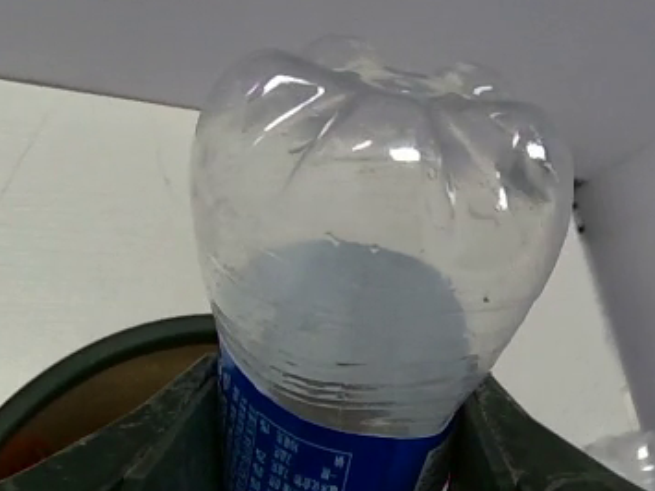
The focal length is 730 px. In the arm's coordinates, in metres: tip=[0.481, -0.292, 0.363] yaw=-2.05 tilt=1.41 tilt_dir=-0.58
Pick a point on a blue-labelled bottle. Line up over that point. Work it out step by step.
Blue-labelled bottle: pixel (384, 211)
Spot straight below the gripper: (342, 374)
Error right in the image ~ -0.018 m, ignoring height (the point only appears right of the landing spot because of the viewpoint)
Error up in the image ~ 0.007 m
Image right, in the arm's axes = (cos(yaw), sin(yaw)) = (cos(-2.05), sin(-2.05)) = (-0.461, -0.887)
Image up, in the arm's axes = (-sin(yaw), cos(yaw)) = (0.887, -0.461)
Move = error right * image right + error up * image up = -0.018 * (-0.461, -0.887) + 0.007 * (0.887, -0.461) = (0.015, 0.013) m
New position = tip + move = (0.481, -0.292) + (0.015, 0.013) = (0.496, -0.279) m
Length of the move = sqrt(0.015**2 + 0.013**2) = 0.01985 m
Lined up already (within 0.02 m)? 0.01985 < 0.02, so yes
